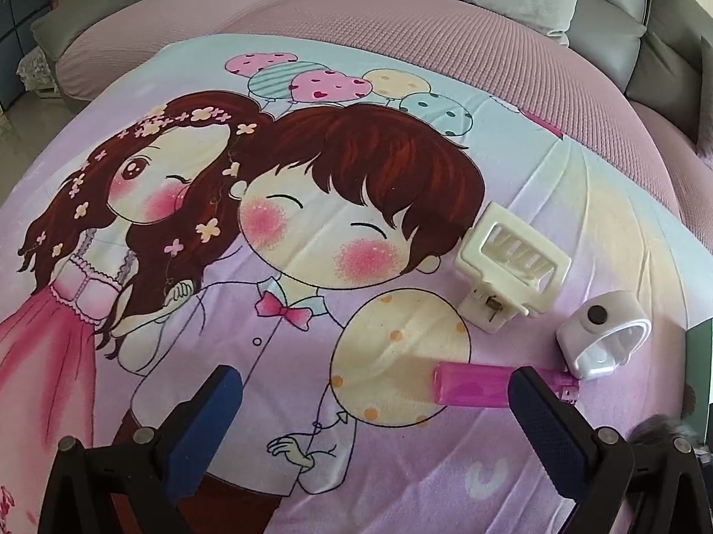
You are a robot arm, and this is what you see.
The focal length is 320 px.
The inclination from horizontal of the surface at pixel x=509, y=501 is 0°.
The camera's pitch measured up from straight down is 26°.
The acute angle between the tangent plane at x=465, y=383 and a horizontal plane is 1°.
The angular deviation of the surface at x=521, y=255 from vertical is 35°.
